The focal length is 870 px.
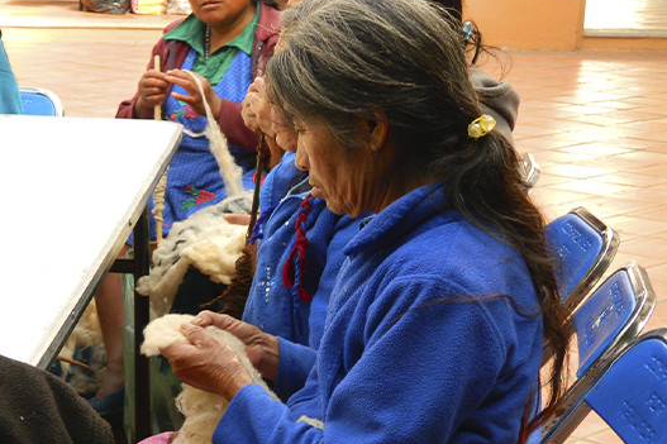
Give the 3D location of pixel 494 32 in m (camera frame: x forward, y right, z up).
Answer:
(8.77, 1.62, 1.91)

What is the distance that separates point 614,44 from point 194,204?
7613 mm

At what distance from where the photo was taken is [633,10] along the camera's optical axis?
11432 mm

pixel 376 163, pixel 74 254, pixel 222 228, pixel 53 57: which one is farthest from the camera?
pixel 53 57

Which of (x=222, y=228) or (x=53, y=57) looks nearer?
(x=222, y=228)

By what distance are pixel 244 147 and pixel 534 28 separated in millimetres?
6805

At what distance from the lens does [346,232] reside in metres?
1.62

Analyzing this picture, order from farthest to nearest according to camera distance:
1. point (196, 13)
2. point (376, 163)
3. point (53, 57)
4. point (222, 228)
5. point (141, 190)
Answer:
point (53, 57) → point (196, 13) → point (222, 228) → point (141, 190) → point (376, 163)

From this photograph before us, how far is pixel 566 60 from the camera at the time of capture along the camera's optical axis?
8.61m

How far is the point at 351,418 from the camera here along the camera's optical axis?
1.06m

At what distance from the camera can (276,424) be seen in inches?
47.7

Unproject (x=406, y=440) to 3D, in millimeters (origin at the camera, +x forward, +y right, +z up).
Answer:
(1007, 84, -252)

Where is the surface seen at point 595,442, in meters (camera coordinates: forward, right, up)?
(2.36, 0.70, -0.59)

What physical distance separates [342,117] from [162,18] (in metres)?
9.97

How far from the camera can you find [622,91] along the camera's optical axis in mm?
7248

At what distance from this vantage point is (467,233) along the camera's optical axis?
1105 millimetres

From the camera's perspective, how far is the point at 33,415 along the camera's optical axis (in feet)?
2.41

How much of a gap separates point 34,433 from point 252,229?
1.29 meters

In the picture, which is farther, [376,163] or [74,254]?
[74,254]

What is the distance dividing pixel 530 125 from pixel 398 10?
5.10m

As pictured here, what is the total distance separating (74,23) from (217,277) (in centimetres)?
859

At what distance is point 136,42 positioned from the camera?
9.05 m

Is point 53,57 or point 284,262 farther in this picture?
point 53,57
